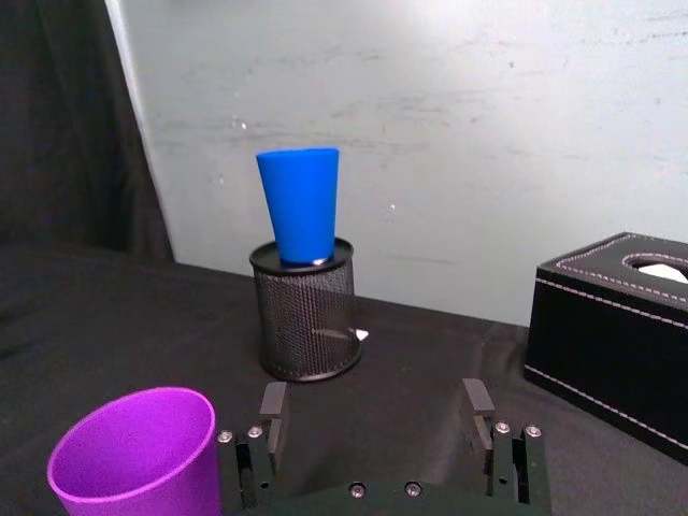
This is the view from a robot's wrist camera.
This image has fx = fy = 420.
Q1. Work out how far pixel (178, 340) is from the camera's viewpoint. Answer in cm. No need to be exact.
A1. 42

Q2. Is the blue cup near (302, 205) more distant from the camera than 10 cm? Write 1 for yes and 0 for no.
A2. 1

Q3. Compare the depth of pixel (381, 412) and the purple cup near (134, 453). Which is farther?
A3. pixel (381, 412)

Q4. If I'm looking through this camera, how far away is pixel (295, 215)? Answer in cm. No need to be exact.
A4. 31

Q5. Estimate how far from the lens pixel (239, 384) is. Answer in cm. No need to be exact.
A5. 35

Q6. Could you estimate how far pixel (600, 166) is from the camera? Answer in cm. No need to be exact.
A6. 55

